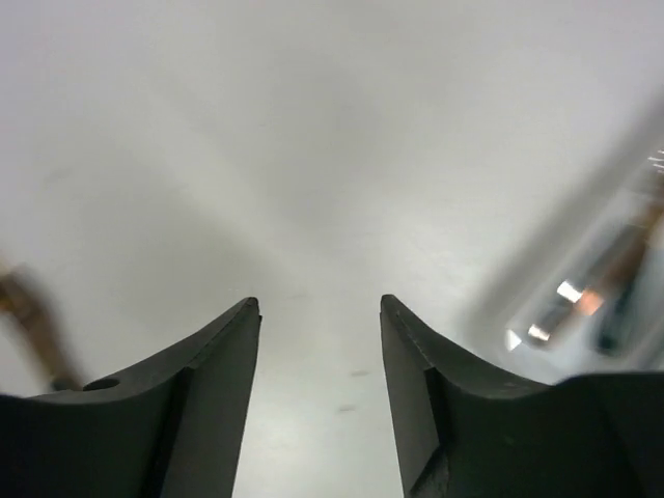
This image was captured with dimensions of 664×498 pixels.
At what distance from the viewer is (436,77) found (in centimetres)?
28.7

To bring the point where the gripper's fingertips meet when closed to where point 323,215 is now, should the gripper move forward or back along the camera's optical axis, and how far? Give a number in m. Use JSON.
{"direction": "forward", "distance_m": 0.136}

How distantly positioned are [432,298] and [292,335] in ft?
0.334

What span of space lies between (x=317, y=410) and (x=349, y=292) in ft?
0.282

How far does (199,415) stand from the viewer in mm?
80

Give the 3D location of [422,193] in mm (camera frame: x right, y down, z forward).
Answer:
(62, -41, 288)

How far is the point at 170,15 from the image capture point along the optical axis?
0.277m

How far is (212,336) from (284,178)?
19.3 cm

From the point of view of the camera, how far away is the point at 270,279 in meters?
0.284

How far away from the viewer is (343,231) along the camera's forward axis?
0.286 metres

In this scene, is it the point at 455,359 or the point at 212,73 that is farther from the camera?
the point at 212,73

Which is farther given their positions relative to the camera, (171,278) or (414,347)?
(171,278)

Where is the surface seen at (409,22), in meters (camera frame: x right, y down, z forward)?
(0.053, -0.161, 0.285)

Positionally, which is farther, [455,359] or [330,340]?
[330,340]

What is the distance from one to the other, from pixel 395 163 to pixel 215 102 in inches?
5.16

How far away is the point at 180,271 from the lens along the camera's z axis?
281mm

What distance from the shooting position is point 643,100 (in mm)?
294

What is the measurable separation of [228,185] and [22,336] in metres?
0.174

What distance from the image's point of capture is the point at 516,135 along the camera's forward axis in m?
0.290

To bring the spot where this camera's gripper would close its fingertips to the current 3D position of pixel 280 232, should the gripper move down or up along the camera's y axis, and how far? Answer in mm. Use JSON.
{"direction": "up", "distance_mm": 32}

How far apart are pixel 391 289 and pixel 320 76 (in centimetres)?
15.7

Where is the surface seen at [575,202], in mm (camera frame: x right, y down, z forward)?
(174, -35, 293)

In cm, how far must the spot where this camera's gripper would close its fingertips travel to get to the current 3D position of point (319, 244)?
13.8

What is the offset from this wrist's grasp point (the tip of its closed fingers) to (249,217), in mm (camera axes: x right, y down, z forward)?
(-53, -43, 133)

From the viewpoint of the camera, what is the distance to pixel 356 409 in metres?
0.288
